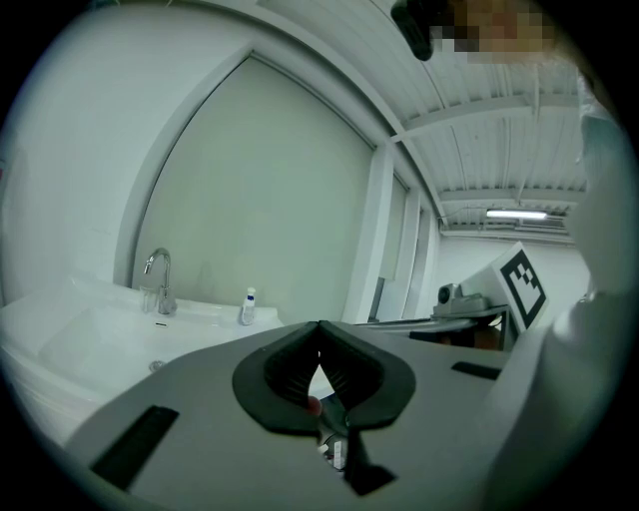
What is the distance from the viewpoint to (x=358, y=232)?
1.339m

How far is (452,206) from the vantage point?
230.6 cm

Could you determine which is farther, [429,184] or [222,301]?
[429,184]

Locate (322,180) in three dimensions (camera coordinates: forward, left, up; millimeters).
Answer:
(1040, -43, 543)

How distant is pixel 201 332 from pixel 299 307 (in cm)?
65.9

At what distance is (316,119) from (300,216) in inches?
32.11

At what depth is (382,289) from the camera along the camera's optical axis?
203.1cm

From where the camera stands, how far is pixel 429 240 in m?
2.377

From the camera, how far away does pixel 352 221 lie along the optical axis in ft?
4.196

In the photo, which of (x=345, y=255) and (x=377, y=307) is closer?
(x=345, y=255)

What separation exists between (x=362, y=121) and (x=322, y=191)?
0.919m

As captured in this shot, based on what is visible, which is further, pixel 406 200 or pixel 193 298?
pixel 406 200

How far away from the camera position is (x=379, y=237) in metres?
1.308

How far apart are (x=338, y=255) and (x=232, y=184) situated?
35.05 inches

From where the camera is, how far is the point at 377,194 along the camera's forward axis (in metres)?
1.325

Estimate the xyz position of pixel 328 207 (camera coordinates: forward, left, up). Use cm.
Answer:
(109.5, -8.8, 35.1)

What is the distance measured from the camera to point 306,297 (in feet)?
3.412

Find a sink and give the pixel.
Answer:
(95, 334)
